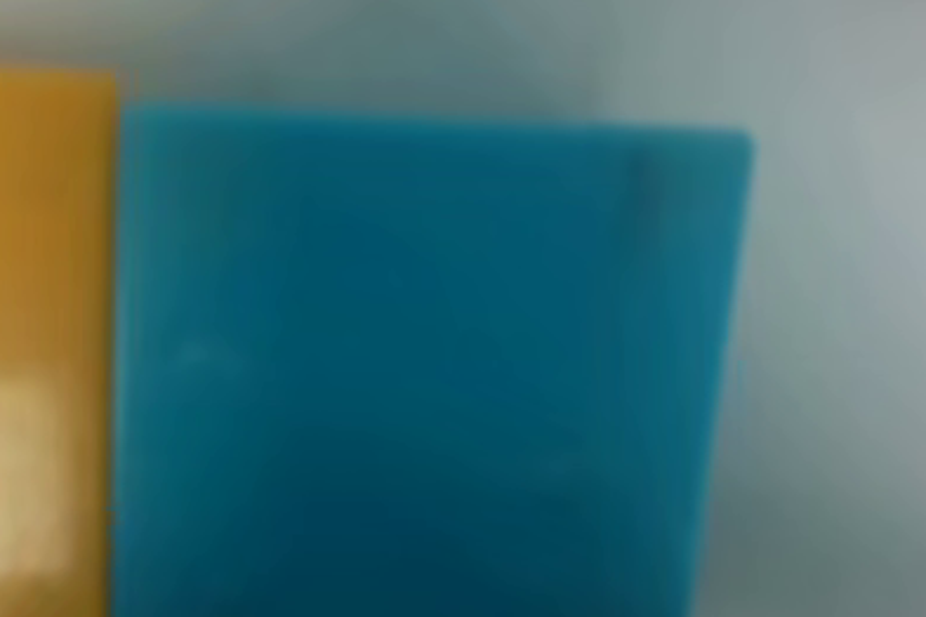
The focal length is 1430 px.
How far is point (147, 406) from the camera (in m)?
0.097
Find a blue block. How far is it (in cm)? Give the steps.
Pixel: (418, 345)
Edges: (116, 409), (710, 430)
Apparent size = sqrt((710 - 116)^2 + (430 - 409)^2) = 594 px
Physical size: about 4.1 cm
Depth = focal length * physical size / apparent size = 1430 * 4.1 / 594 = 9.9 cm
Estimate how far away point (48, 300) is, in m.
0.098
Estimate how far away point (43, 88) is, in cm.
9.6
